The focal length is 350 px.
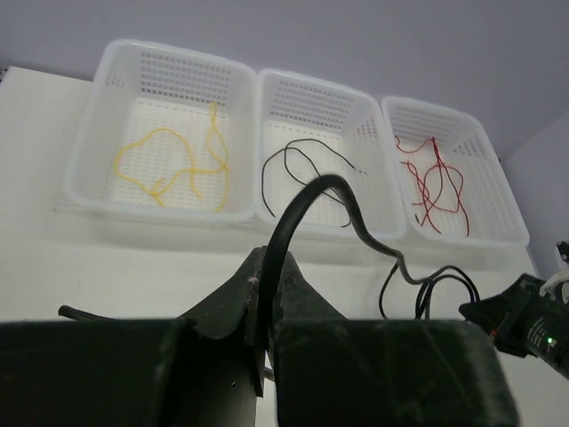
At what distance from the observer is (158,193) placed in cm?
58.7

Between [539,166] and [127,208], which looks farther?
[539,166]

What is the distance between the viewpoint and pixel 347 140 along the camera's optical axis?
0.77 meters

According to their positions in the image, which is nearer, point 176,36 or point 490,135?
point 176,36

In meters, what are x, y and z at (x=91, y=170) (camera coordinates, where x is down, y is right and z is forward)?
(-0.071, -0.287, 0.506)

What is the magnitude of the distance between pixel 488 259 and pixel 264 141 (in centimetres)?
53.8

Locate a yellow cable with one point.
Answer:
(216, 142)

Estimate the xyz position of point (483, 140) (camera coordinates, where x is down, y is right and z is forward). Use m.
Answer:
(-0.175, 0.443, 0.779)

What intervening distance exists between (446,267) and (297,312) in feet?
2.23

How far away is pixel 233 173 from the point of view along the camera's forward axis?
0.64 m

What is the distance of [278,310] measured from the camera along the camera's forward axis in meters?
0.08

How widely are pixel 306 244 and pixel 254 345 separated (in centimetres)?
54.2

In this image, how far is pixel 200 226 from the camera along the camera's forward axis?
57.9 centimetres

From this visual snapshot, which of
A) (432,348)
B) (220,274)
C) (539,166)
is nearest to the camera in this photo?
(432,348)

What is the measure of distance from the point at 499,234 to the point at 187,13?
0.72m

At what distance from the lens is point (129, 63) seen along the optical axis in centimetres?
62.0

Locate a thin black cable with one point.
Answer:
[290,147]

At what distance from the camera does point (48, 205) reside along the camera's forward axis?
528mm

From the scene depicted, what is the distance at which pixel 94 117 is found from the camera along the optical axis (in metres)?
0.52
